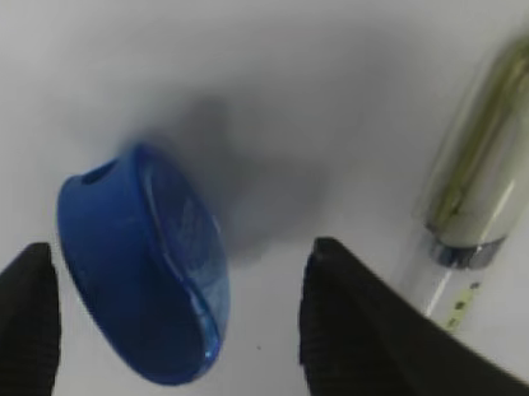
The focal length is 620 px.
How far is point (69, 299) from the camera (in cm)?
15.0
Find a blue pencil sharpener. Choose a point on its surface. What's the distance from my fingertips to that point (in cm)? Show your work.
Where the fingertips would meet: at (176, 259), depth ≈ 12.1 cm
Blue pencil sharpener: at (142, 243), depth ≈ 10.5 cm
Forward = object depth - fingertip depth = 10.5 - 12.1 = -1.6 cm
Right of the fingertips ≈ -0.6 cm
Down from the fingertips ≈ -0.6 cm
Straight-line distance = √(forward² + right² + down²) = √((-1.6)² + (-0.6)² + (-0.6)²) = 1.8 cm
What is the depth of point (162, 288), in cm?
10.4
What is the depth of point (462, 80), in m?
0.123
